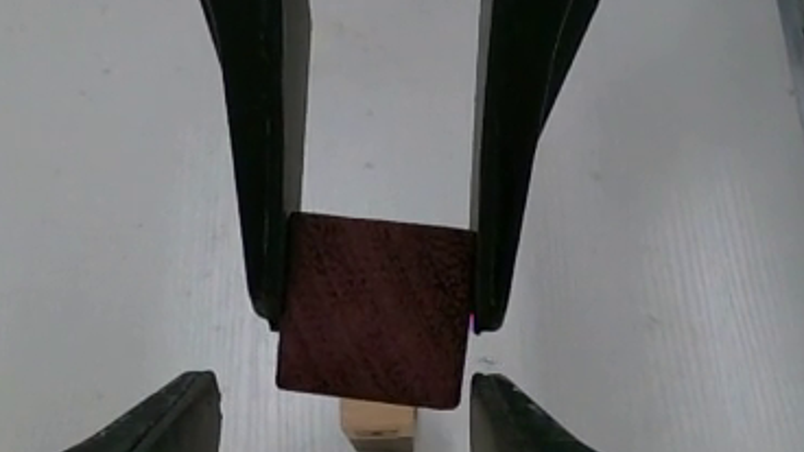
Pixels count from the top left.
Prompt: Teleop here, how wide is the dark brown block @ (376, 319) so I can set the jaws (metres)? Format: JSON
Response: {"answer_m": 0.029}

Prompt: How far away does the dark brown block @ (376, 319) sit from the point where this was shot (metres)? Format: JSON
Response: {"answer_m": 0.136}

